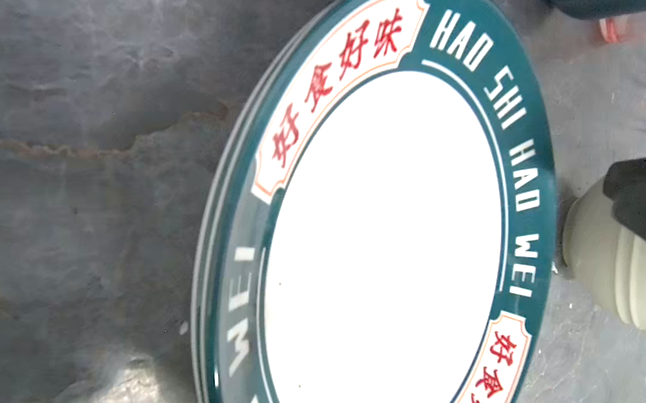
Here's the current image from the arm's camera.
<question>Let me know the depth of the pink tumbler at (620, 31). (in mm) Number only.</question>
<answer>319</answer>
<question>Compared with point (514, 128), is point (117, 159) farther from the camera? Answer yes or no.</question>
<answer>No.</answer>
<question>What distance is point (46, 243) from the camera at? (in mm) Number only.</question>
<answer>93</answer>
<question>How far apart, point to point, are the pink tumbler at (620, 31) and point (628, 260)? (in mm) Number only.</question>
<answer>164</answer>
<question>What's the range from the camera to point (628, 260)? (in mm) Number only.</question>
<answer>260</answer>
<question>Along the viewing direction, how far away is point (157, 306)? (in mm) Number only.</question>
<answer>112</answer>
